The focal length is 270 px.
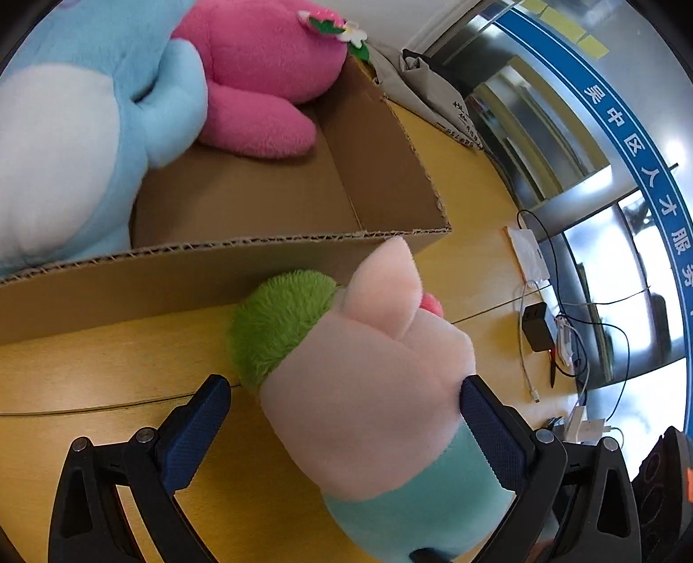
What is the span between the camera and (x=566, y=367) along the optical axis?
42.0 centimetres

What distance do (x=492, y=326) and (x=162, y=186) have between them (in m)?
0.346

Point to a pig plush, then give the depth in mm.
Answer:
(371, 391), 92 mm

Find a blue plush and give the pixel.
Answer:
(81, 123)

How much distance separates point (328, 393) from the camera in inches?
3.64

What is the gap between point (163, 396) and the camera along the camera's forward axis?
0.358ft

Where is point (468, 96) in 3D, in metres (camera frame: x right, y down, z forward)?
(0.367, -0.564, 0.630)

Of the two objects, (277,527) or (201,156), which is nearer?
(277,527)

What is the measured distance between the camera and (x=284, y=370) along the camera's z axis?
3.91 inches

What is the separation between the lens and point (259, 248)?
8.7 centimetres

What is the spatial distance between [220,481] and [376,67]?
586 mm

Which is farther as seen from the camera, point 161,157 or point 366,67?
point 366,67

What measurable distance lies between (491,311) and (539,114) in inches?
23.50

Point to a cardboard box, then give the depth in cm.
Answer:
(259, 248), 8.8 cm

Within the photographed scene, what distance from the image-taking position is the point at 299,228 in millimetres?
188

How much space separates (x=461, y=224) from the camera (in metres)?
0.336

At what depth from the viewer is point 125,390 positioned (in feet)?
0.322

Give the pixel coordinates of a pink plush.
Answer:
[259, 65]

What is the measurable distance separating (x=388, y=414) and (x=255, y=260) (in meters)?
0.074

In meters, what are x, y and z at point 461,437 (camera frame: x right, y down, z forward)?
(0.049, 0.065, 0.095)

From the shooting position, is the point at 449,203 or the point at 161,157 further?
the point at 449,203
